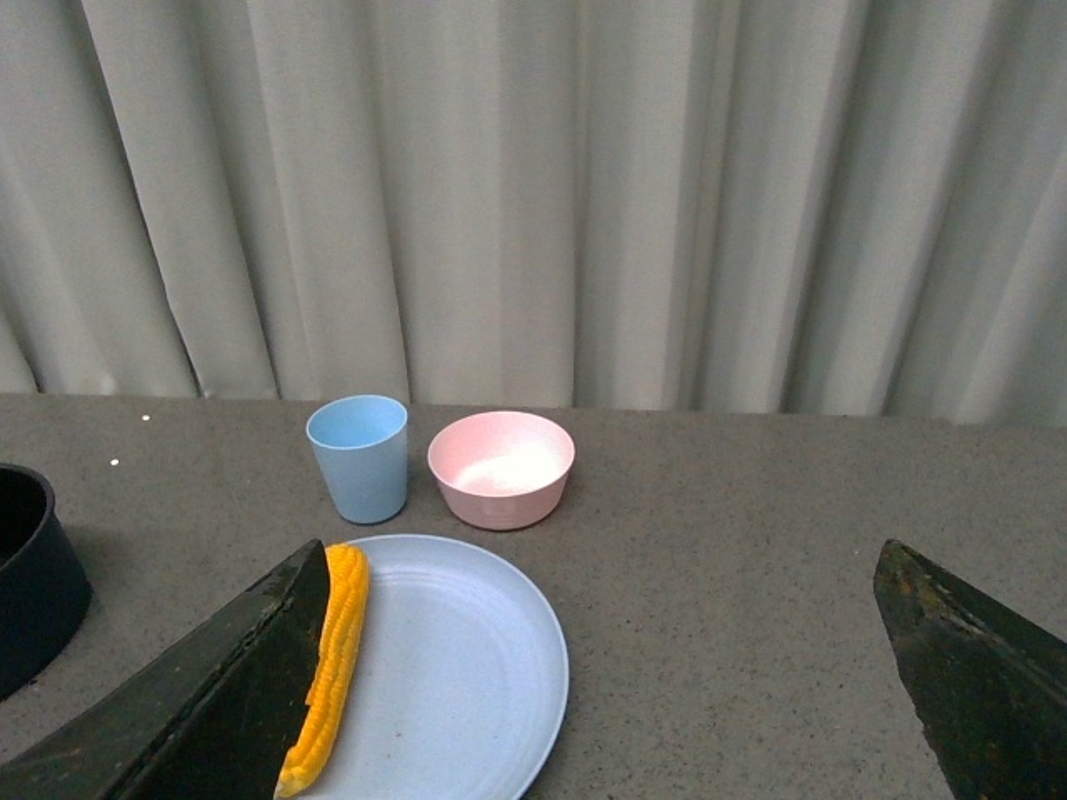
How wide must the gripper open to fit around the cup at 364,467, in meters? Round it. 0.07
